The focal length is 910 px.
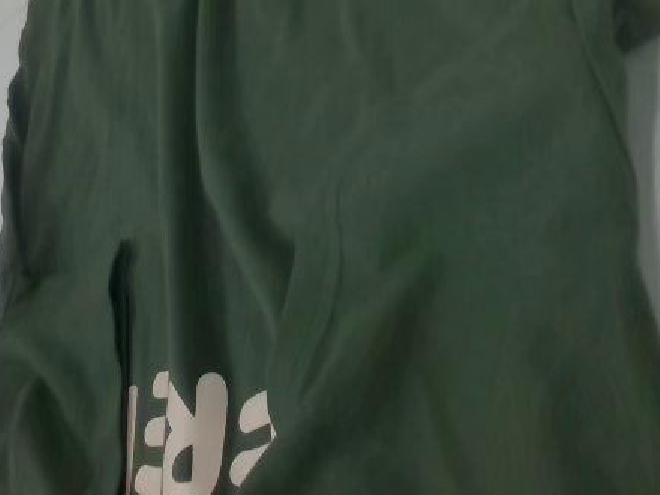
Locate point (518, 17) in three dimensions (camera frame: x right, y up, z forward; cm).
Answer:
(5.8, 7.1, 28.7)

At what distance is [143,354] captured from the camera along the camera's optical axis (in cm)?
40.6

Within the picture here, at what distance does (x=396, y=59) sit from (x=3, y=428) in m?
0.276

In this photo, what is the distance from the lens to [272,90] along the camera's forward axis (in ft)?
1.271

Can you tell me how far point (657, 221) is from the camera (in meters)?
0.236

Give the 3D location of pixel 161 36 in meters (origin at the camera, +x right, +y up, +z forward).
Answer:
(-0.085, 0.106, 0.461)

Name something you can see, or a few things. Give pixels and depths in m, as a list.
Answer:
- shirt (413, 230): 0.291 m

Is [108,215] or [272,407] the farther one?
[108,215]

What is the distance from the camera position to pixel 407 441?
0.262 m

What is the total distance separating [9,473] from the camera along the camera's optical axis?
0.428 m

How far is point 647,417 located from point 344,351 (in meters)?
0.098

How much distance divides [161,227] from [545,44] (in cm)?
20.1

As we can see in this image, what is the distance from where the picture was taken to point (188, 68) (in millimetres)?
446

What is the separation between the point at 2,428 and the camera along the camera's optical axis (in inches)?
17.96

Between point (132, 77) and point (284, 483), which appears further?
point (132, 77)

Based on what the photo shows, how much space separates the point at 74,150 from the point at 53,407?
17.2 centimetres

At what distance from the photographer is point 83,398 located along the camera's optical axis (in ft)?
1.392
